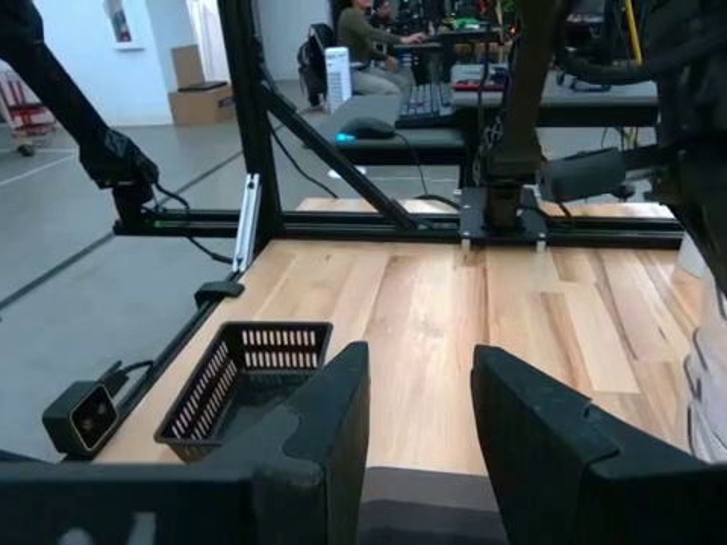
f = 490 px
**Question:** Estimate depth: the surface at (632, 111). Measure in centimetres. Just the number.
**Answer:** 94.2

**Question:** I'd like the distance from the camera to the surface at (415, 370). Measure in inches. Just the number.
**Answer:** 19.3

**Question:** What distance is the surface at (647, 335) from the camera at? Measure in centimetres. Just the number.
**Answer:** 51.7

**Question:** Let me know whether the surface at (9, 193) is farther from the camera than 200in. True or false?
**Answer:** false

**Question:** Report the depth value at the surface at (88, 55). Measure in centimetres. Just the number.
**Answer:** 499.5

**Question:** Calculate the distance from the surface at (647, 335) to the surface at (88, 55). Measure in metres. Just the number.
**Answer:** 5.864

